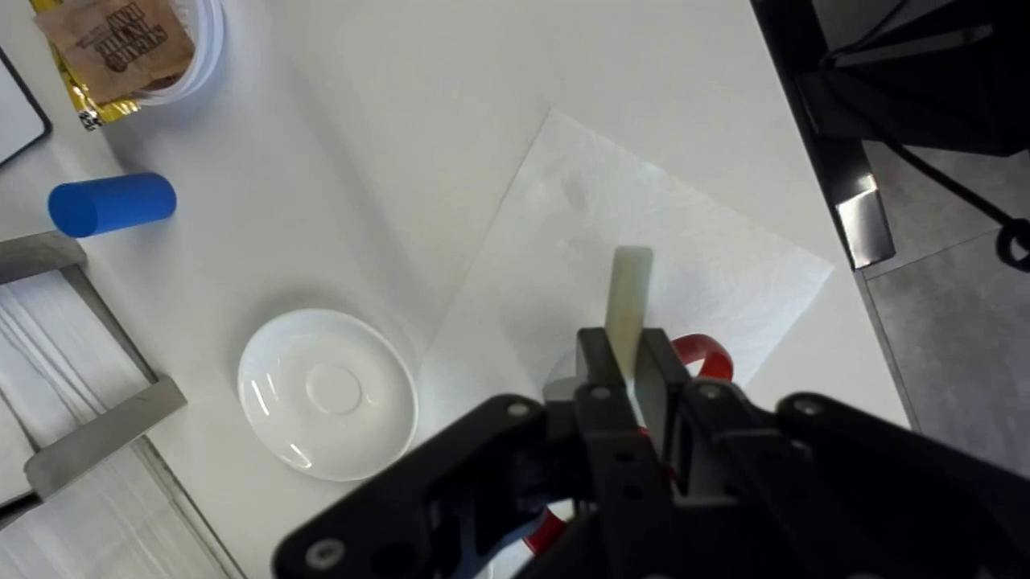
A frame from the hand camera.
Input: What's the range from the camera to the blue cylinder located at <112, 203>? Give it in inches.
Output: Looks like 12.8 in.
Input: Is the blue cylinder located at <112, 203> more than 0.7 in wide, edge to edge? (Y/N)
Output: Y
